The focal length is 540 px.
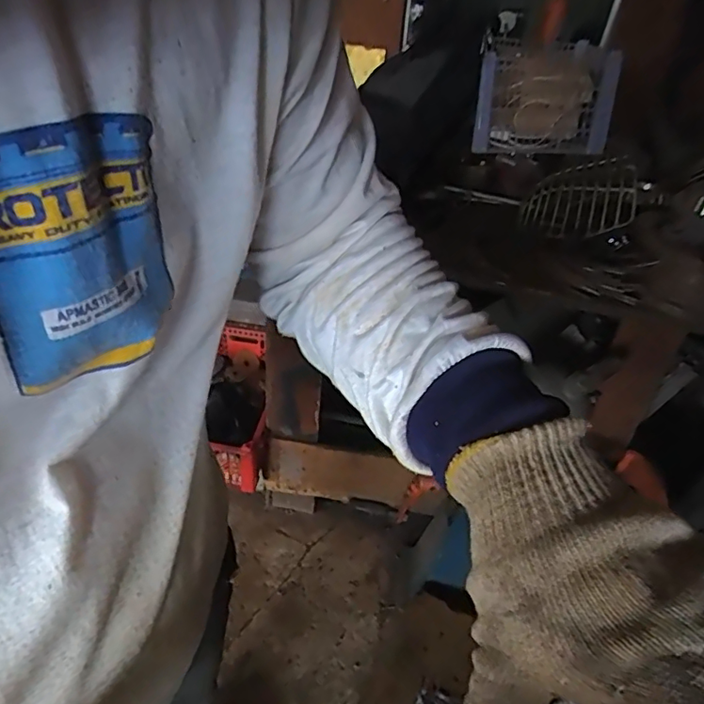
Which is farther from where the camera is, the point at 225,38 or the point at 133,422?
the point at 133,422

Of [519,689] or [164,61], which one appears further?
[519,689]

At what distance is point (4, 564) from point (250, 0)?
232mm

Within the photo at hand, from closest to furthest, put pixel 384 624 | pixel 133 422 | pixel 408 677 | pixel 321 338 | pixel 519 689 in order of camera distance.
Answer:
pixel 519 689
pixel 133 422
pixel 321 338
pixel 408 677
pixel 384 624

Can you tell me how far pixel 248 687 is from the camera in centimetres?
108.6

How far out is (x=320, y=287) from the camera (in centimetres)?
31.5

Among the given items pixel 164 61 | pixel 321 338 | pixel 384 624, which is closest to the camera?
pixel 164 61

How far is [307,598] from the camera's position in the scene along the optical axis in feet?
4.067

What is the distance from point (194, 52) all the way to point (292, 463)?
3.761ft

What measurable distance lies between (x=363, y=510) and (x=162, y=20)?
1.281m

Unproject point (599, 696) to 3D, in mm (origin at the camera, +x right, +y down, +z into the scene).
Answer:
(84, 117, 182)

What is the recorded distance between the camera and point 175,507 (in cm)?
26.1

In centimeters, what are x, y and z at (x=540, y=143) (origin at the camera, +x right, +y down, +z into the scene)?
(41.0, -45.2, 116.9)

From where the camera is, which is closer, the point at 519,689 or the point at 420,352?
the point at 519,689

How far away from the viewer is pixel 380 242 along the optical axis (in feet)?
1.019

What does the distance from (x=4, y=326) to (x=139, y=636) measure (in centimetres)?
15.8

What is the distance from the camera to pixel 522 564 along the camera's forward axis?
0.671 ft

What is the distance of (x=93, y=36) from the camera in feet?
0.530

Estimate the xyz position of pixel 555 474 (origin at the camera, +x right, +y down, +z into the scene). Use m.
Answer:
(0.082, 0.050, 0.217)

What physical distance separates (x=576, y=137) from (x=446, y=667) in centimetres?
109.8

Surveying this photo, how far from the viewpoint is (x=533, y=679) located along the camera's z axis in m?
0.204

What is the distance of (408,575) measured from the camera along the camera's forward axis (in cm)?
127.5

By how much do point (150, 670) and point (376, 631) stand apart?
104.7cm
